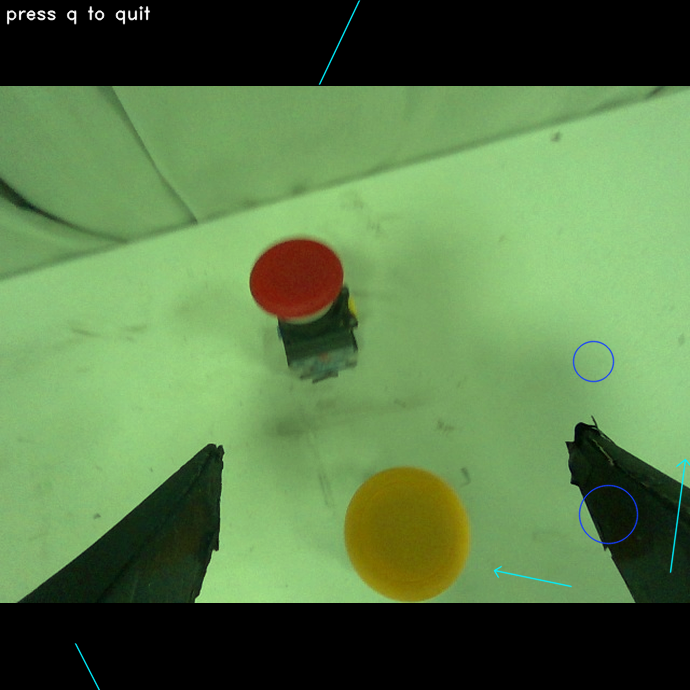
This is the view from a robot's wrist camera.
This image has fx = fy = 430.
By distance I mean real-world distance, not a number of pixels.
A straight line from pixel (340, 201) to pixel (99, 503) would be 222 mm long.
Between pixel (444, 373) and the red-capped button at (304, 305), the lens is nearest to the red-capped button at (304, 305).
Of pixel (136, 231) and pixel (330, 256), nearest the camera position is pixel (330, 256).
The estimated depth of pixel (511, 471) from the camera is 202 mm.
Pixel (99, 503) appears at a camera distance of 215 mm.
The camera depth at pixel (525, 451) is 205 mm.
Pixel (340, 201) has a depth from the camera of 280 mm.
